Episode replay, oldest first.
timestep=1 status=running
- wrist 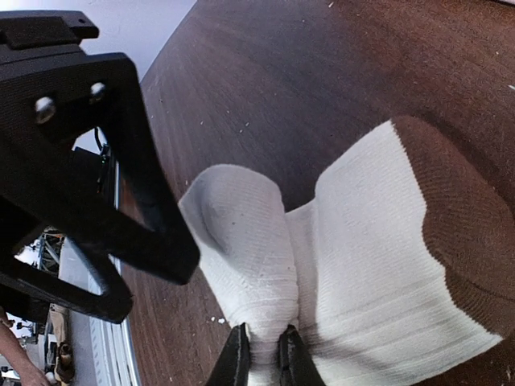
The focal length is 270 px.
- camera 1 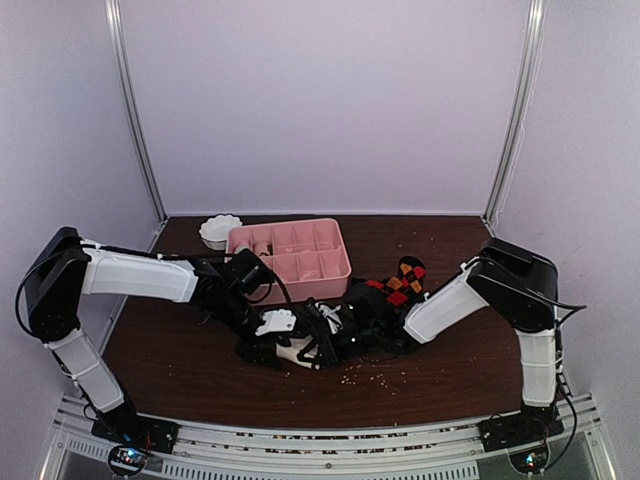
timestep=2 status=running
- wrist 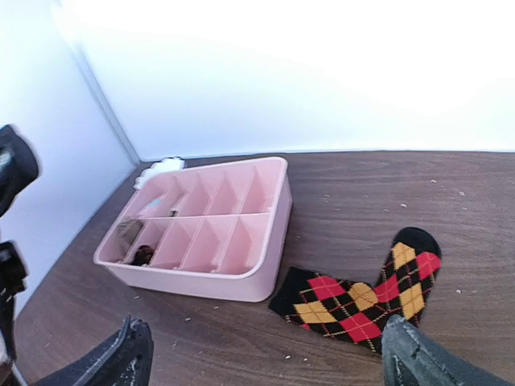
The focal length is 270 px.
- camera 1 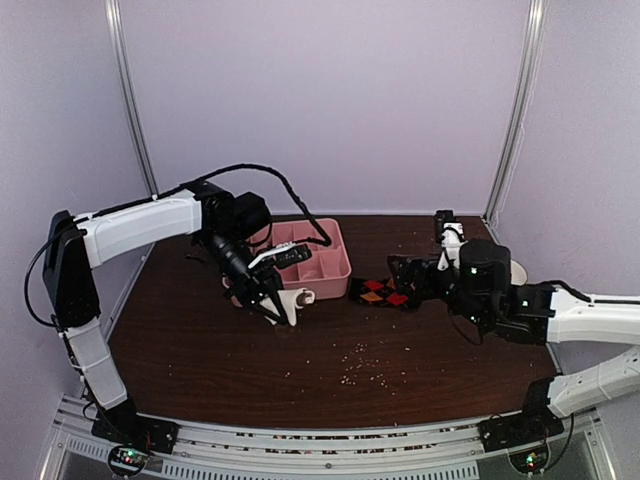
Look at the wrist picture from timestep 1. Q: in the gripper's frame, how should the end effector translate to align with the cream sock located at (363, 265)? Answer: 2.9 cm to the right; 3.5 cm up
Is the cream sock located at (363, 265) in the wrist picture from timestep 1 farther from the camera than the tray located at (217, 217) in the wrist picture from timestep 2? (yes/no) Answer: no
